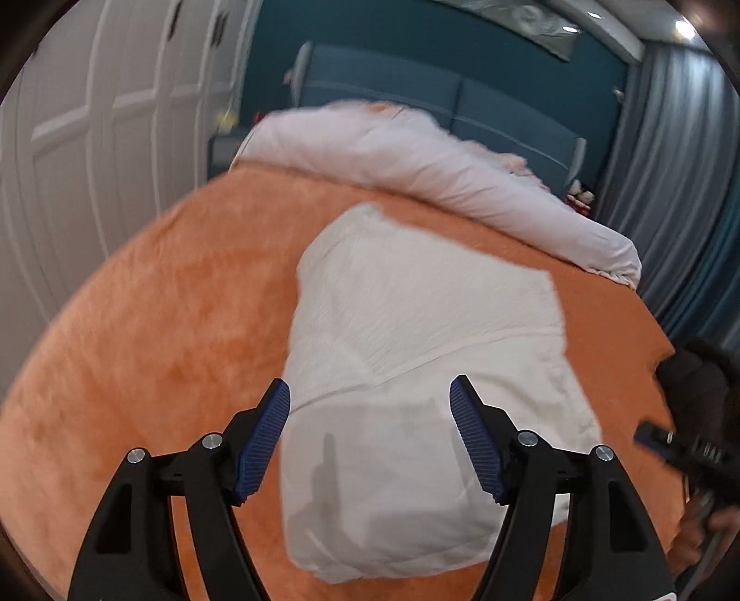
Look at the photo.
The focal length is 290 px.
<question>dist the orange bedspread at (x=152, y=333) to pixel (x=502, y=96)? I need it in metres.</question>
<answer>roughly 1.961 metres</answer>
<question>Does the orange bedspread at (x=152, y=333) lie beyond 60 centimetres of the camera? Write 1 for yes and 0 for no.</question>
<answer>0</answer>
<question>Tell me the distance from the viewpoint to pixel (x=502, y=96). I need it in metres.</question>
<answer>1.244 metres.</answer>
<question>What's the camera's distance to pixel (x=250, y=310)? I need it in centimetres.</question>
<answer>Maybe 35.1 centimetres.</answer>
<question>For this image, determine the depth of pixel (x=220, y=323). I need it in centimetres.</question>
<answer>32.2 centimetres, roughly.</answer>
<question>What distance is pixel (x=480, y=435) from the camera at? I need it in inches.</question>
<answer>The depth is 3.0 inches.</answer>
